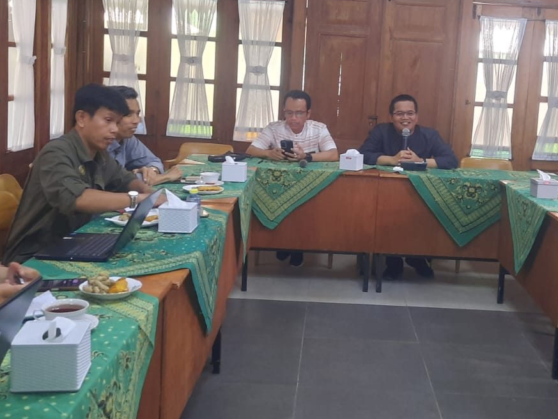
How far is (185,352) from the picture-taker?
247cm

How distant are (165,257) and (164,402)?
1.60 feet

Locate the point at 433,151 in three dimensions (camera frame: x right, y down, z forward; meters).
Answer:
(1.24, -0.46, 5.14)

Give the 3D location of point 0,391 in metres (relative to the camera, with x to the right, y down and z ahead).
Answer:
(-0.55, 0.36, 1.40)

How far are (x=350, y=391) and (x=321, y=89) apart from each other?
12.9 feet

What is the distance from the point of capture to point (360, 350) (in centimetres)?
362

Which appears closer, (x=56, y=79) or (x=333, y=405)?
(x=333, y=405)

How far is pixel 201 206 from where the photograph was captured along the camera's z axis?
3278mm

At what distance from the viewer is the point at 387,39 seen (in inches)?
248

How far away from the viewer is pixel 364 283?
15.3 ft

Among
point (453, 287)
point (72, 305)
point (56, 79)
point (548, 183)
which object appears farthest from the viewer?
point (56, 79)

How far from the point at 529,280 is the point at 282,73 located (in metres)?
3.52

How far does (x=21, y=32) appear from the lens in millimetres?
5342

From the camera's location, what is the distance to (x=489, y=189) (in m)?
4.42

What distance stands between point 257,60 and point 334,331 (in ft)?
11.3

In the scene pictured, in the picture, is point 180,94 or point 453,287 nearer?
point 453,287

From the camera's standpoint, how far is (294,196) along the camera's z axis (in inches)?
177

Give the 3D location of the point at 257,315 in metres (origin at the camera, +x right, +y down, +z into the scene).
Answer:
(-0.12, 0.64, 4.09)

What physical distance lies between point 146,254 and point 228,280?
1.10 meters

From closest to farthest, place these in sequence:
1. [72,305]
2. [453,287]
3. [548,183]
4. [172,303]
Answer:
1. [72,305]
2. [172,303]
3. [548,183]
4. [453,287]

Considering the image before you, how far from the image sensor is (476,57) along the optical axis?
20.7ft

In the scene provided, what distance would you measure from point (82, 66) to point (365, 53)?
2.76 m

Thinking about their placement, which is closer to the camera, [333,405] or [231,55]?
[333,405]
